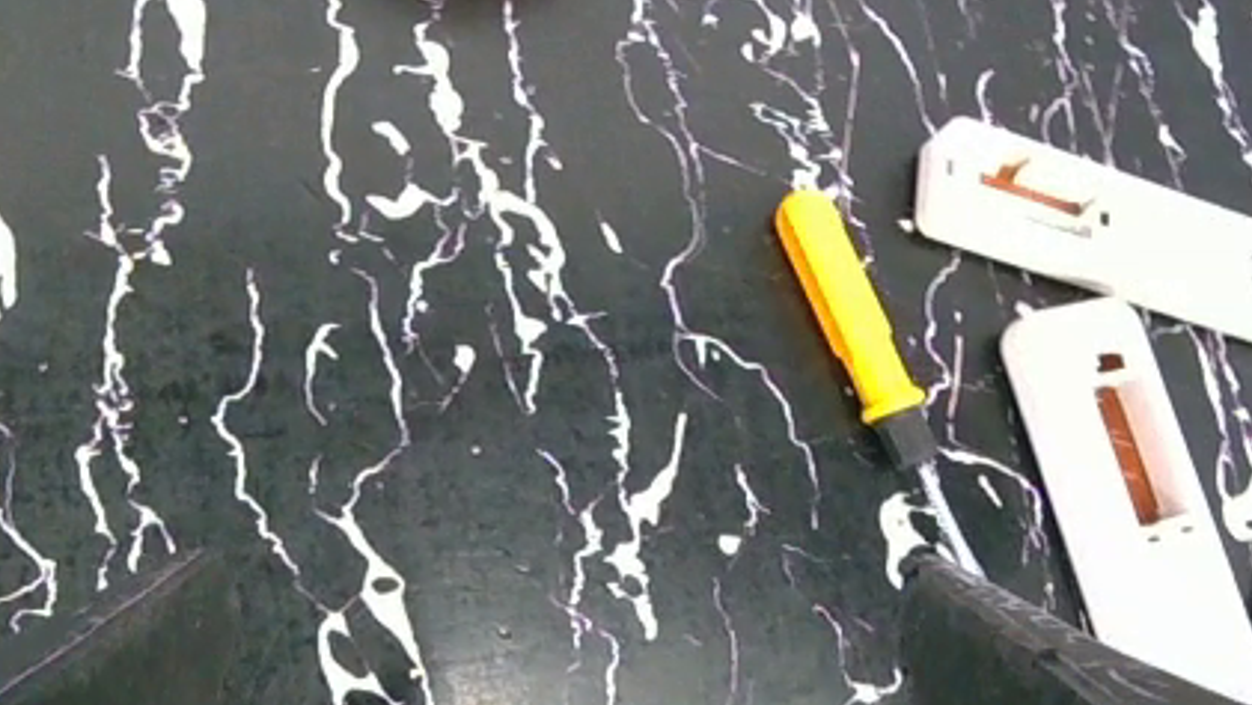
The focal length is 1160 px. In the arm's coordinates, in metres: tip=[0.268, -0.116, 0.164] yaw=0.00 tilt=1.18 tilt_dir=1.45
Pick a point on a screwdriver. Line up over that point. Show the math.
Screwdriver: at (816, 239)
Spot straight below the gripper: (386, 675)
Gap right in the image ~ 0.116 m
Gap up in the image ~ 0.130 m
Image right, in the arm's axes = (cos(yaw), sin(yaw)) = (cos(0.00), sin(0.00)) = (1.000, 0.000)
Image up, in the arm's axes = (-sin(yaw), cos(yaw)) = (0.000, 1.000)
Move = gap right * image right + gap up * image up = 0.116 * (1.000, 0.000) + 0.130 * (0.000, 1.000) = (0.116, 0.130) m
Target = tip + move = (0.268, -0.116) + (0.116, 0.130) = (0.384, 0.014) m
Distance to move = sqrt(0.116**2 + 0.130**2) = 0.174 m
Lined up before the move (within 0.02 m)? 0.174 >= 0.02, so no
